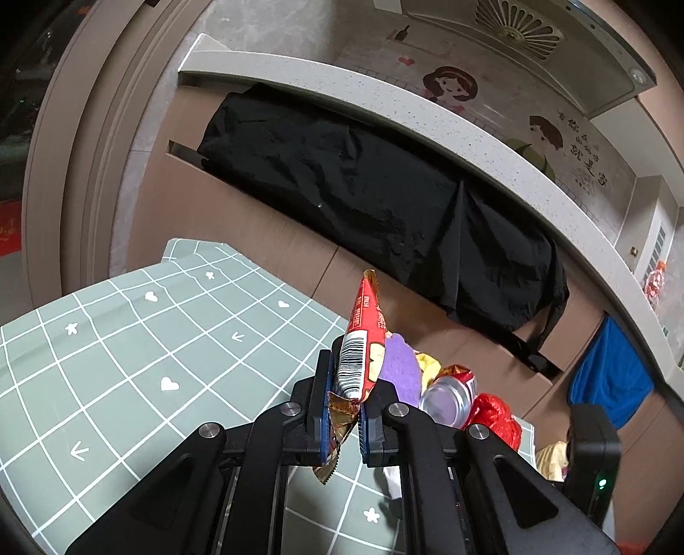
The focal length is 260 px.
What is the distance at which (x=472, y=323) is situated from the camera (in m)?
0.345

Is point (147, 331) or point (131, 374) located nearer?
point (131, 374)

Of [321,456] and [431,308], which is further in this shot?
[431,308]

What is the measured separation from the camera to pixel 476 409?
0.247 m

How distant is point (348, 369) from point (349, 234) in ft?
0.913

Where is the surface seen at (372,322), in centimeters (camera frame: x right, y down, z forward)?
(1.2, 1.4, 11.1)

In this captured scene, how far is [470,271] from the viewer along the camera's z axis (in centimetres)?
32.1

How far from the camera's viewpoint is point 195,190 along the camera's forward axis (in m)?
0.411

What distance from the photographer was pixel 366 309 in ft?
0.383

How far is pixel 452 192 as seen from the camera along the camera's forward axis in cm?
30.0

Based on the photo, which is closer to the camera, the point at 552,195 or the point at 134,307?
the point at 134,307

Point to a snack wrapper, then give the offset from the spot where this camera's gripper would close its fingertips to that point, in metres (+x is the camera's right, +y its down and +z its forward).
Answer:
(361, 342), offset (0.008, -0.014, -0.029)

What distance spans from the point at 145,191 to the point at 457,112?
3.265ft

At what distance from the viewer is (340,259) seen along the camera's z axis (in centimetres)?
37.8

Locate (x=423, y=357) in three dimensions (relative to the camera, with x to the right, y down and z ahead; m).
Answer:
(0.107, 0.091, 0.328)

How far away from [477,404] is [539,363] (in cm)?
17.9

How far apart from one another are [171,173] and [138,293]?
347 millimetres

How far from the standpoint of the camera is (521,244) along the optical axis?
28.8cm
